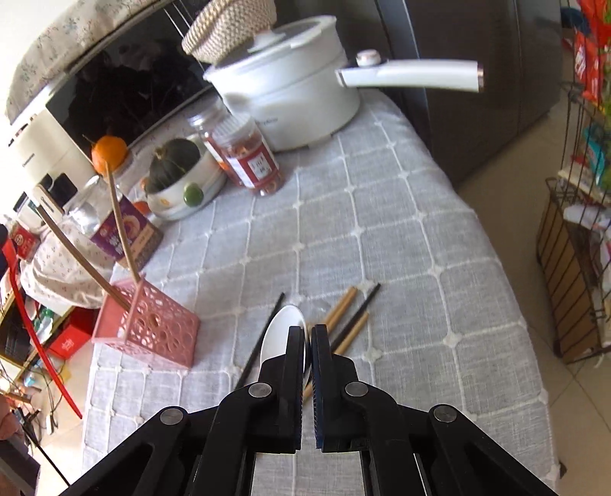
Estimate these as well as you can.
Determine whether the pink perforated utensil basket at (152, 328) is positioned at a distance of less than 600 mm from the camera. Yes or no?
Yes.
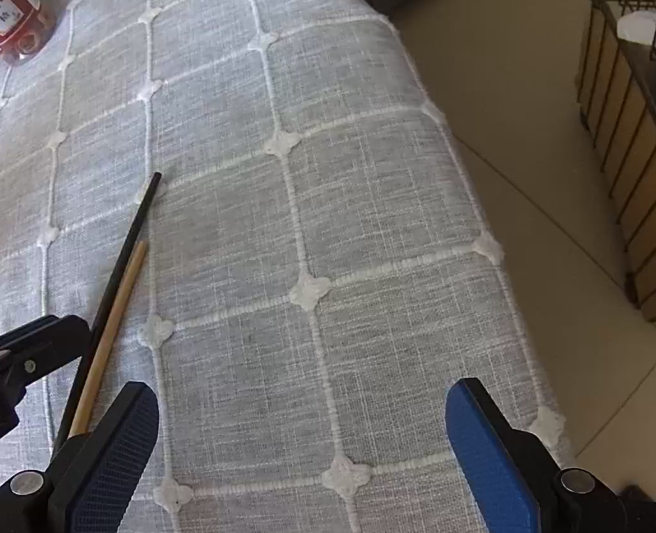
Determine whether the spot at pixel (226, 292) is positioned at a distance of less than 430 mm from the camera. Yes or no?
Yes.
